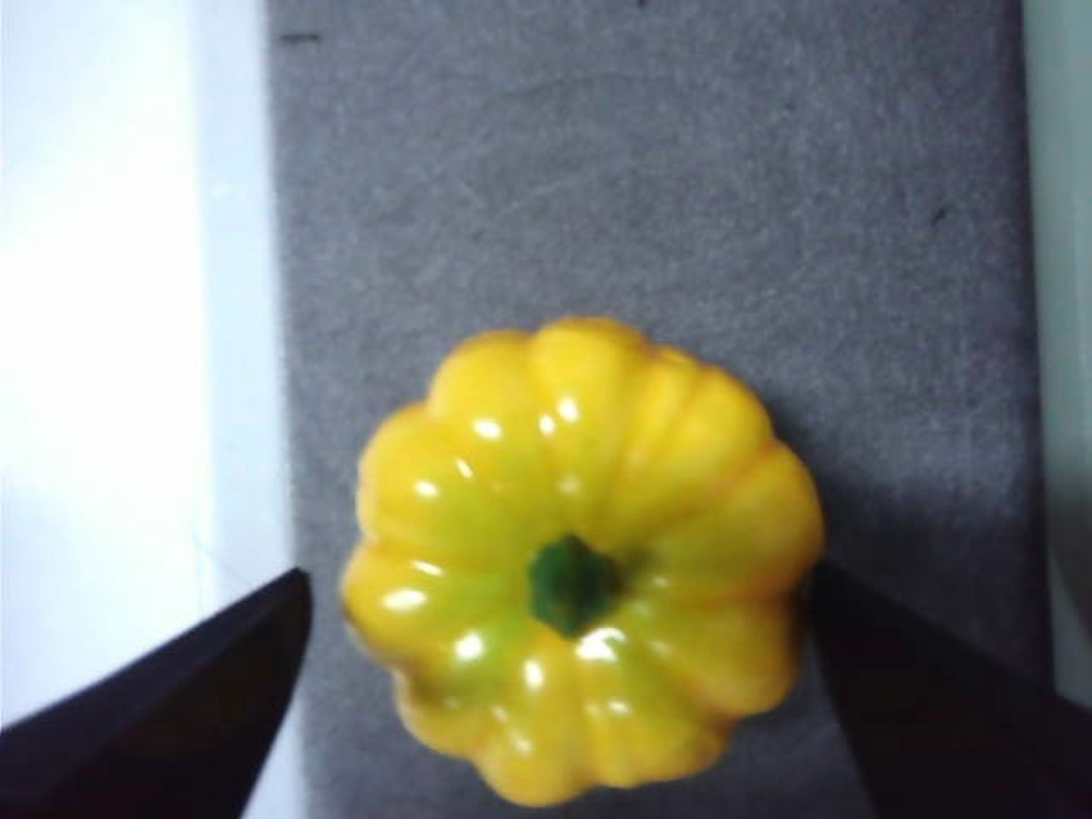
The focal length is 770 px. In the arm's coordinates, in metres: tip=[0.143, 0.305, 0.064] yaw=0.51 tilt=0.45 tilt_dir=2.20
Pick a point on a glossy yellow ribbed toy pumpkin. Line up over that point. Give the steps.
Glossy yellow ribbed toy pumpkin: pixel (580, 562)
Going straight down, the gripper lands at: (565, 591)
Gap right in the image ≈ 0.003 m
Gap up in the image ≈ 0.007 m
Image right, in the arm's axes = (cos(yaw), sin(yaw)) = (cos(0.51), sin(0.51)) = (0.873, 0.488)
Image up, in the arm's axes = (-sin(yaw), cos(yaw)) = (-0.488, 0.873)
Move = gap right × image right + gap up × image up = 0.003 × (0.873, 0.488) + 0.007 × (-0.488, 0.873) = (-0.001, 0.008) m
New position = tip + move = (0.143, 0.305) + (-0.001, 0.008) = (0.142, 0.313) m
Length of the move = √((-0.001)² + 0.008²) = 0.008 m
Lined up already (within 0.02 m)? 0.008 < 0.02, so yes
